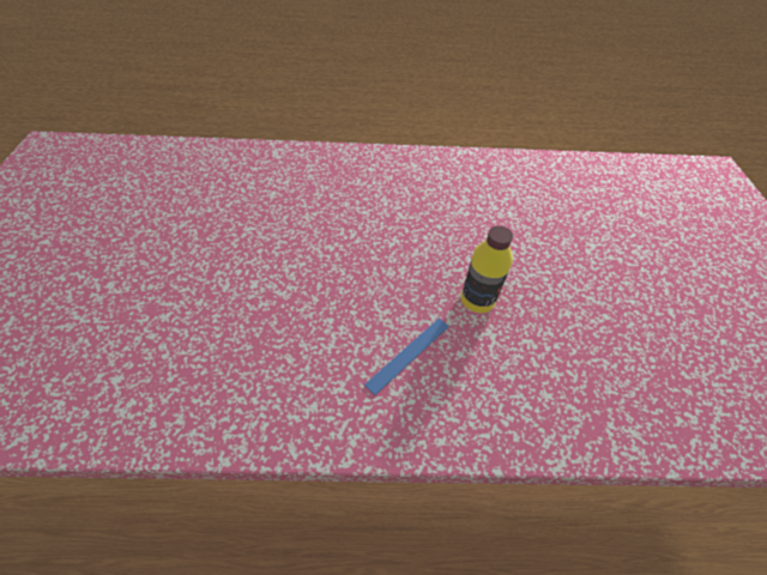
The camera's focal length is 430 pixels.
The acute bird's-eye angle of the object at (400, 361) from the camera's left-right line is 45 degrees.
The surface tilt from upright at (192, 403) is 90 degrees.
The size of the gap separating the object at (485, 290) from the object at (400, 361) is 4.4 cm.
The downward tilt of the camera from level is 52 degrees.
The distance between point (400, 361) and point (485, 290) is 14.6 cm.
